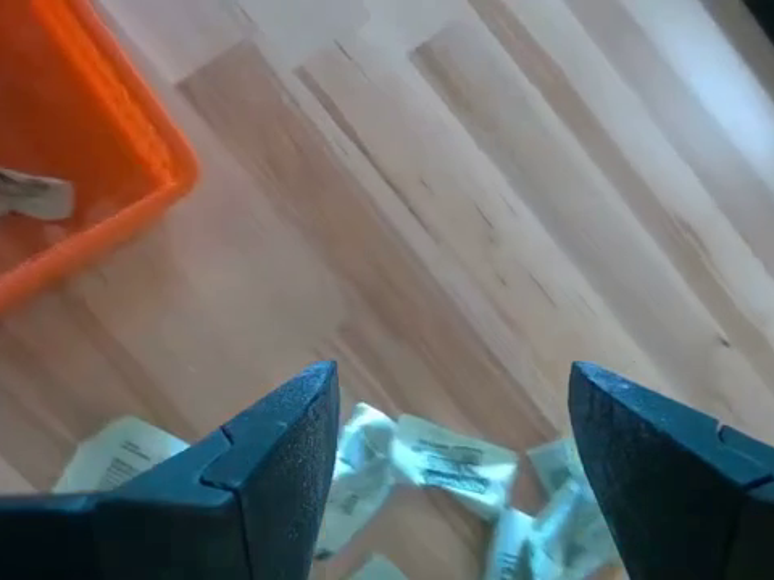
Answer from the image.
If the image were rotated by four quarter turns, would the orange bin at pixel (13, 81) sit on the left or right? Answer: Left
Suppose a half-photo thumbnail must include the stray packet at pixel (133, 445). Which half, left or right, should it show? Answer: Left
